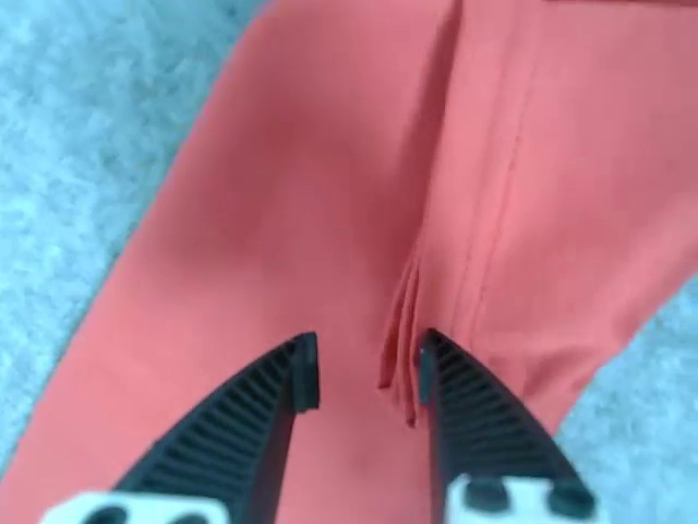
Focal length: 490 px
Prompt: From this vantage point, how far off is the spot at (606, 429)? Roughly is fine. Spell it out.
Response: sixteen centimetres

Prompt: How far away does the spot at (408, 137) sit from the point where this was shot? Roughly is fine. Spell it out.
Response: fourteen centimetres

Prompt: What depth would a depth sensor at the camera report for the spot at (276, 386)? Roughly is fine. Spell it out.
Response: eleven centimetres

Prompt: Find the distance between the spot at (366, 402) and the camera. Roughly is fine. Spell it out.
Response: sixteen centimetres

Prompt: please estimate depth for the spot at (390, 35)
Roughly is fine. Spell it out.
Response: thirteen centimetres

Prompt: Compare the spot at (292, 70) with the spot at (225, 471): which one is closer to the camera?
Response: the spot at (225, 471)

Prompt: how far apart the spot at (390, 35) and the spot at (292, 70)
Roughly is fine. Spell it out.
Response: three centimetres

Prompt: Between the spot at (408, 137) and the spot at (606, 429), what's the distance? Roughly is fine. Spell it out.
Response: eleven centimetres

